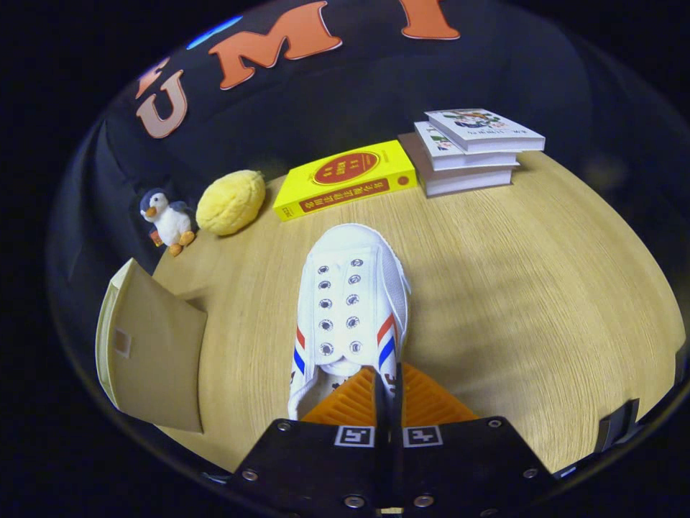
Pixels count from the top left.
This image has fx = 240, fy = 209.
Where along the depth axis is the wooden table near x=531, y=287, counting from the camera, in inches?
8.1 inches.
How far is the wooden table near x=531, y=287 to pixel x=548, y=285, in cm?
Somewhere around 2.4 centimetres.
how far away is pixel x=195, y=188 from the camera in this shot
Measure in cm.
That's 78.7 centimetres.
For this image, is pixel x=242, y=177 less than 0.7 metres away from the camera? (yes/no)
yes
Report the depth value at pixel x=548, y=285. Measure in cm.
About 19.8 centimetres.
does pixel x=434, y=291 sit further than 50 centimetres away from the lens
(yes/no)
no
